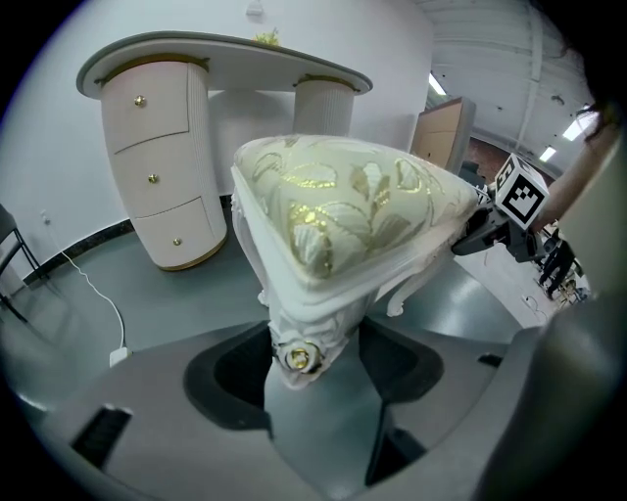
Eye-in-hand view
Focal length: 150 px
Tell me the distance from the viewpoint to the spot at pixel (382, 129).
about 1148 mm
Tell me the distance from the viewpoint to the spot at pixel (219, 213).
about 640 mm
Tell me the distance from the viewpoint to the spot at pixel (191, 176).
about 412 mm
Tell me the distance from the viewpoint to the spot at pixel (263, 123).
about 753 mm
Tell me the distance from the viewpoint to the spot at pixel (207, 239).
about 579 mm
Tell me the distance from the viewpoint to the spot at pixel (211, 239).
about 593 mm
